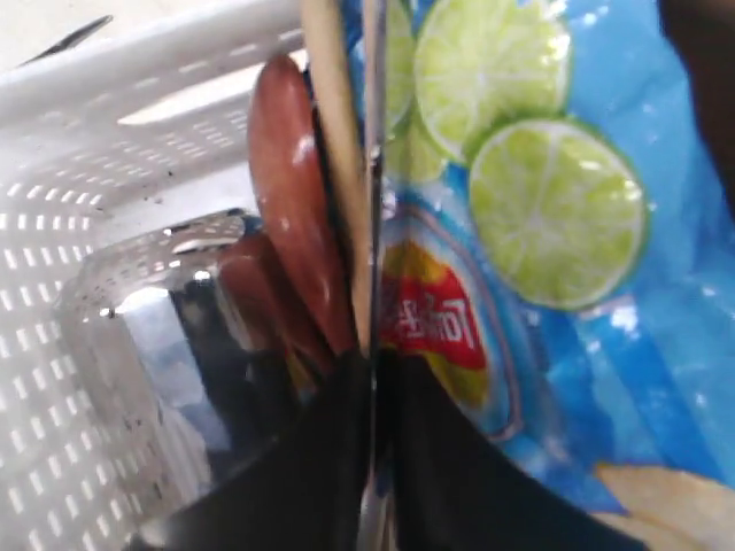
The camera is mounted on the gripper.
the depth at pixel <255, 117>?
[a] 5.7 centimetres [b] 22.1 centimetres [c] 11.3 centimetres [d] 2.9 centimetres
[c]
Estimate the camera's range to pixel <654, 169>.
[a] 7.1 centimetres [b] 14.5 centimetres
[a]
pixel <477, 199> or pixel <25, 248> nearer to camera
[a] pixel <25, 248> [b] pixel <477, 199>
[b]
